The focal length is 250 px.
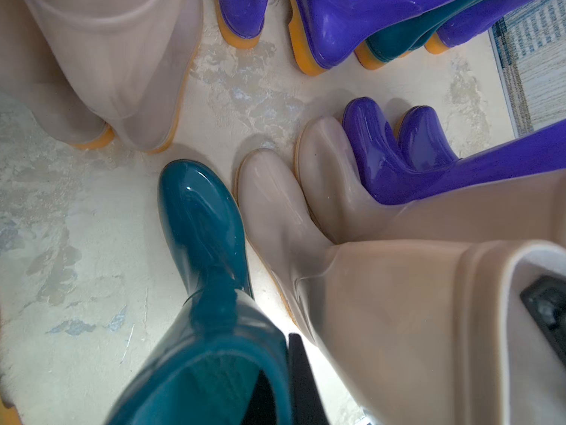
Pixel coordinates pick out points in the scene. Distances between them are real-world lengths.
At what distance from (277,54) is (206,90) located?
0.380ft

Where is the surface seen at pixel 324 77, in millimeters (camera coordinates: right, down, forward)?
(64, -196, 380)

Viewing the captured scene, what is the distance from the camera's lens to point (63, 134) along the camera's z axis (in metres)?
0.244

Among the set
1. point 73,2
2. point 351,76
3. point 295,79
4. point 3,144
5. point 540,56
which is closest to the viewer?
point 73,2

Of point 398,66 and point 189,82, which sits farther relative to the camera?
point 398,66

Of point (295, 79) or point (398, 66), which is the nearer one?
point (295, 79)

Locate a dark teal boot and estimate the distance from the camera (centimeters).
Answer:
[206,259], 25.9 centimeters

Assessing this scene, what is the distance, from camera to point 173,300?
308 millimetres

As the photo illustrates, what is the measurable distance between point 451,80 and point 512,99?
205 millimetres

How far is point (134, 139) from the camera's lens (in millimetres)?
255

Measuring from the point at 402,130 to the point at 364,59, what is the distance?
4.84 inches

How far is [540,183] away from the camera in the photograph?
0.133 meters

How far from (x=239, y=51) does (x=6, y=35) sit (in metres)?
0.260

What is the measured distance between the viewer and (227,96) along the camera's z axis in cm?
33.6

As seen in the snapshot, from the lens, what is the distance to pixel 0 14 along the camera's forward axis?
0.121 metres

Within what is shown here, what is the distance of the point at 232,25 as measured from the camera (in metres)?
0.306

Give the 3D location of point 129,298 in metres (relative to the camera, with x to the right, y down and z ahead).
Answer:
(-0.175, 0.091, 0.295)

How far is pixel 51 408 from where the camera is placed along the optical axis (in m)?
0.272
